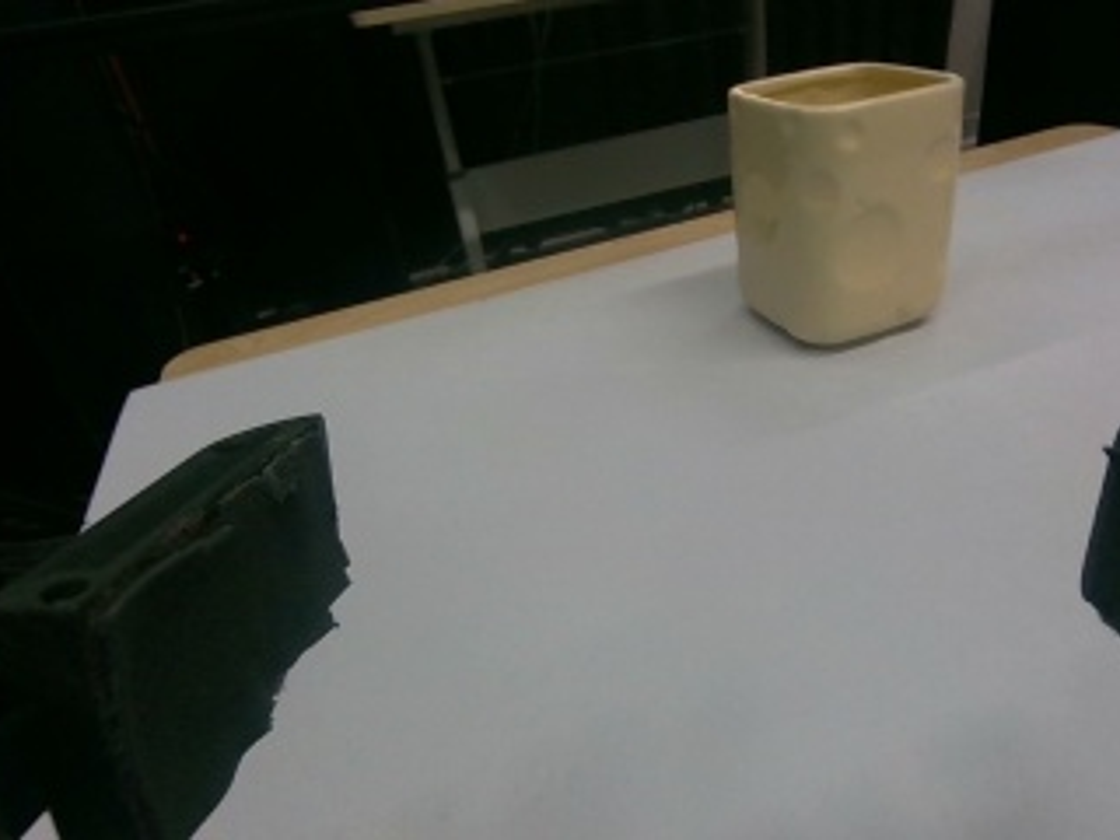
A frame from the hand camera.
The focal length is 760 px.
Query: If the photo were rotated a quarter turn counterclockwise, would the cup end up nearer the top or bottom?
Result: top
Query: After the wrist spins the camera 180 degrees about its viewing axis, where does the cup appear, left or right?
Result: left
